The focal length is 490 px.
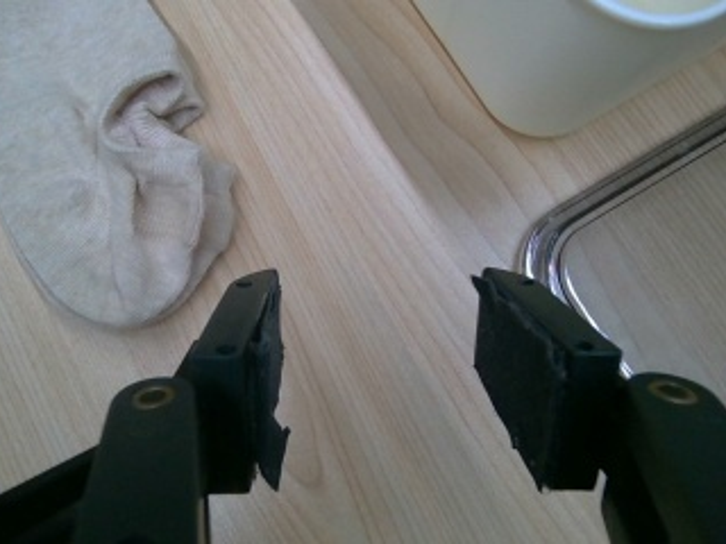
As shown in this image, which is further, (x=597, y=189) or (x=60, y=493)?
(x=597, y=189)

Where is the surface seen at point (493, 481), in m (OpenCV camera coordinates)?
(0.044, 0.072, 0.170)

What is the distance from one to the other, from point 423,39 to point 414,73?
16 millimetres

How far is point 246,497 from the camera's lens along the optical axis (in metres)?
0.163

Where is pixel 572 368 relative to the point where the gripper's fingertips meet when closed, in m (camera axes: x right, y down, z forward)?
(0.027, 0.005, -0.042)

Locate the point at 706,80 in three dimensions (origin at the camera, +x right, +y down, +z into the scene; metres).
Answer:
(0.139, -0.078, 0.206)

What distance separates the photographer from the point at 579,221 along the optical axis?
191 mm

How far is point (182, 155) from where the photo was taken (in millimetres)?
183

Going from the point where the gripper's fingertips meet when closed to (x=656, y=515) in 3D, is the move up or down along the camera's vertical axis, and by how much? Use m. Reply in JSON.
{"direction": "down", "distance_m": 0.019}

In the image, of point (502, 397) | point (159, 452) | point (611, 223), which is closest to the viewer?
point (159, 452)

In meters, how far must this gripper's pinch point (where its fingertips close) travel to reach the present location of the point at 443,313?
0.073

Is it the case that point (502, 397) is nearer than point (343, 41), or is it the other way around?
point (502, 397)

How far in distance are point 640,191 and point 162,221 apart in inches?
7.17

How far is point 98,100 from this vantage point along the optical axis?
18.6 centimetres

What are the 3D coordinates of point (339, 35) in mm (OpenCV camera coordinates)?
(-10, -96, 198)

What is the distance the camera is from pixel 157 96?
187 millimetres

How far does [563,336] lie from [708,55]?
0.647 feet

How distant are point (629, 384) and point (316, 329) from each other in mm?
119

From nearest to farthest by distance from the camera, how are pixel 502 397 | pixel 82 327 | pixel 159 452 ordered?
pixel 159 452 < pixel 502 397 < pixel 82 327

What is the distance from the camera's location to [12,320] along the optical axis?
16.8 centimetres

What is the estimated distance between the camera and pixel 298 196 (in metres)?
0.185

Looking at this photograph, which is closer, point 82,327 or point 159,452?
point 159,452

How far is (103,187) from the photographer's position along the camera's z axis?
179 mm

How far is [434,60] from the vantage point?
0.199 m

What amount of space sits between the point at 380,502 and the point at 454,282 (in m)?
0.081

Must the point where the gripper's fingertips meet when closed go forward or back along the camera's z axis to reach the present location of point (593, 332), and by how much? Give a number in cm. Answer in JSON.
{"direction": "back", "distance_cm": 3.6}

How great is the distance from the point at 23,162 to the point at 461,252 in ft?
0.554
